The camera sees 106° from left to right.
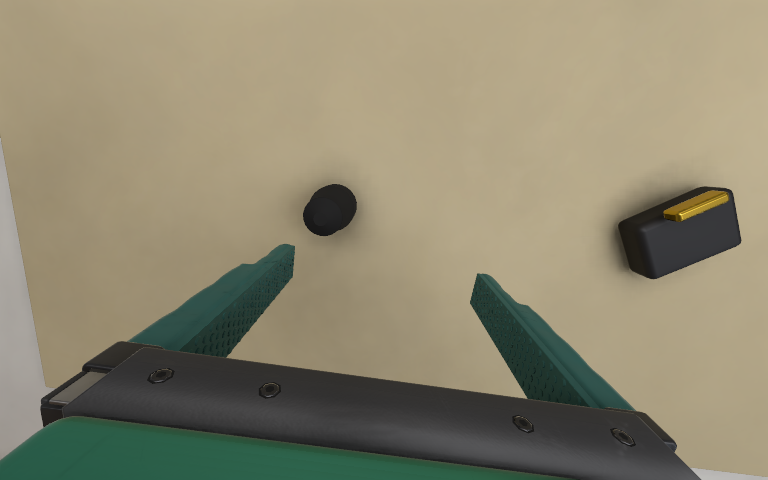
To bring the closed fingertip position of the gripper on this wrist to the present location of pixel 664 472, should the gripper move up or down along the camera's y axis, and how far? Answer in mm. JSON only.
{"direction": "down", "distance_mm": 24}

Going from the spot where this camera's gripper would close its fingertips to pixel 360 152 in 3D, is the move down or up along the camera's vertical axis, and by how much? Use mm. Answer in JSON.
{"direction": "up", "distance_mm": 121}

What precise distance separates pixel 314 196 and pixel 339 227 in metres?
0.043

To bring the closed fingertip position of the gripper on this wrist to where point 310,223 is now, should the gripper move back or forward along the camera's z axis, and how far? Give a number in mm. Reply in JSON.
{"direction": "forward", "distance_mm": 48}

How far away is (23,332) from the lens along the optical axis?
1.266 feet

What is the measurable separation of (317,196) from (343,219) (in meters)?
0.033

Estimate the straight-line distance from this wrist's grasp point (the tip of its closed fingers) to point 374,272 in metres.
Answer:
0.148

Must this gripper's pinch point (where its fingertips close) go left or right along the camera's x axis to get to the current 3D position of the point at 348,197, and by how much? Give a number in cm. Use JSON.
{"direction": "left", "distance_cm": 3.7}

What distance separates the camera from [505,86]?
0.300m

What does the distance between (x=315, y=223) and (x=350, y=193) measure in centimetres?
7.6

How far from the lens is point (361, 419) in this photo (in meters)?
0.061

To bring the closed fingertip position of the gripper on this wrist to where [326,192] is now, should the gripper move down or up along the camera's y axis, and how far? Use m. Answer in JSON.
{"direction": "up", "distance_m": 0.070}

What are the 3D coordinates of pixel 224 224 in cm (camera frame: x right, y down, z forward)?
(-18.6, -1.8, 33.8)

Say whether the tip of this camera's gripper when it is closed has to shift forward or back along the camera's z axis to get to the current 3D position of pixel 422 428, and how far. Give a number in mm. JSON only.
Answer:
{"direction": "back", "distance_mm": 145}

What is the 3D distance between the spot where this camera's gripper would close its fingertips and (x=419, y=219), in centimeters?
14.4

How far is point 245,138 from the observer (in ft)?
1.029

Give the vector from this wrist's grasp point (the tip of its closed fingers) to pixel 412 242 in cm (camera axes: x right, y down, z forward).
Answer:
(3.3, -2.2, 13.7)

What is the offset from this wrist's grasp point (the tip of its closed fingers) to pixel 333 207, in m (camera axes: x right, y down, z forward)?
(-0.045, -0.053, 0.048)

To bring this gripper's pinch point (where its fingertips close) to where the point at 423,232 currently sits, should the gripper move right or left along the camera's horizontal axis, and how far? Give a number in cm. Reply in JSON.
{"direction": "right", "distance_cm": 4.6}

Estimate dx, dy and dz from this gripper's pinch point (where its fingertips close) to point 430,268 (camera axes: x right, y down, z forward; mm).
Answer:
(56, 10, 145)
